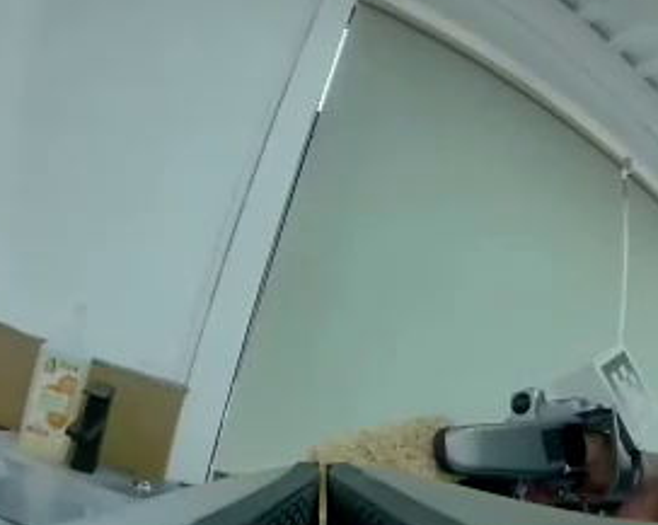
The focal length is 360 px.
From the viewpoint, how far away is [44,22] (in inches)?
31.19

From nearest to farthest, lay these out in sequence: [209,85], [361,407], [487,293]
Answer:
[209,85] → [361,407] → [487,293]

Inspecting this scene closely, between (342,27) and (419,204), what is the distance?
0.653 m

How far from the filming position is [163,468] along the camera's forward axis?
0.658 metres

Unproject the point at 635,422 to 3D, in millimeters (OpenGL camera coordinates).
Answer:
(206, -104, -189)

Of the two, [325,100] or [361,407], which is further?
[325,100]

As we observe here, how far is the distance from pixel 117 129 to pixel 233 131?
0.295 m

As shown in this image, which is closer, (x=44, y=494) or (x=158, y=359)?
(x=44, y=494)

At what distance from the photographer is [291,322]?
3.434 feet

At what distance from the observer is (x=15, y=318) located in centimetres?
64.7

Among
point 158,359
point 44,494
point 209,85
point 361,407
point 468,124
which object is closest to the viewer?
point 44,494

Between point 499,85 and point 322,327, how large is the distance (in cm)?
146.5

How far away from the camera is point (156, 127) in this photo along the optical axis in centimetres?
84.6

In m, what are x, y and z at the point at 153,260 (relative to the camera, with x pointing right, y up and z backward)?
(-0.398, 0.009, -0.780)

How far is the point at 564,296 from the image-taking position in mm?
1473

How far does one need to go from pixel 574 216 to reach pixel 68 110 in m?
2.043

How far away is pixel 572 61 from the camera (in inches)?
62.17

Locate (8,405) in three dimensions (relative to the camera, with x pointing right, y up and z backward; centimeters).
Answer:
(-68.1, -29.5, -58.6)

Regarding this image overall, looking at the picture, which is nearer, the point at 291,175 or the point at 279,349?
the point at 291,175

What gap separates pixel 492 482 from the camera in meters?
0.176

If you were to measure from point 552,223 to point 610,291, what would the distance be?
53.9 centimetres

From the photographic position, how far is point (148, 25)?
2.936 feet

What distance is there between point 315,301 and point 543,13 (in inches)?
71.38
